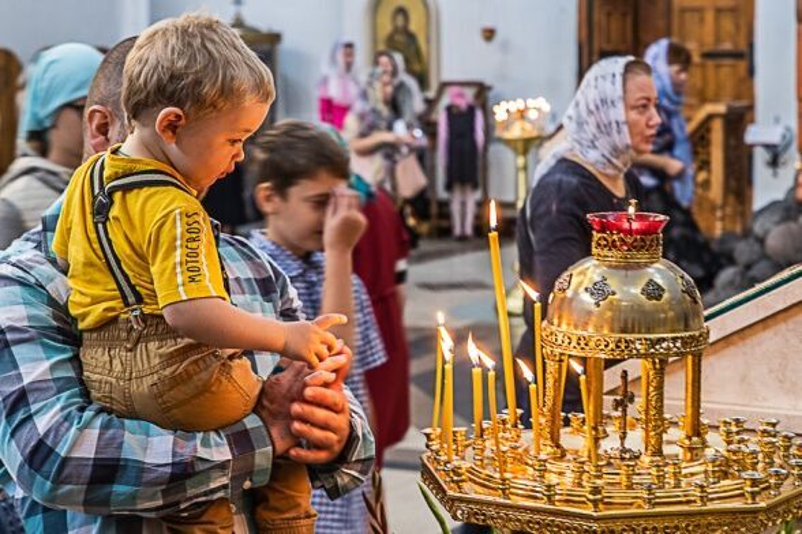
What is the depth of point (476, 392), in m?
2.252
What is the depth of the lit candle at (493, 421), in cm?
224.6
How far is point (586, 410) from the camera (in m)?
2.184
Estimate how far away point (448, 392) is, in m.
2.258
